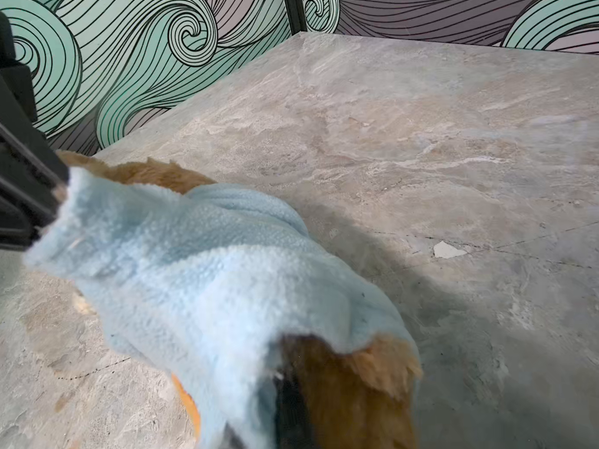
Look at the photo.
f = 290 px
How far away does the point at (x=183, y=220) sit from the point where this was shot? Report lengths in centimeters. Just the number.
8.0
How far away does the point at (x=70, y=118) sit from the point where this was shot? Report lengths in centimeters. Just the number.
50.8
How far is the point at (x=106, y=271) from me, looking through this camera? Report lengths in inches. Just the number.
2.8
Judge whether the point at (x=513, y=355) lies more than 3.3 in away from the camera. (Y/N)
Y.
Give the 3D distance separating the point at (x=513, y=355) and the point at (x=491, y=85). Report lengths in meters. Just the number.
0.302
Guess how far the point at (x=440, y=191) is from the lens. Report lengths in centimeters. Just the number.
27.8
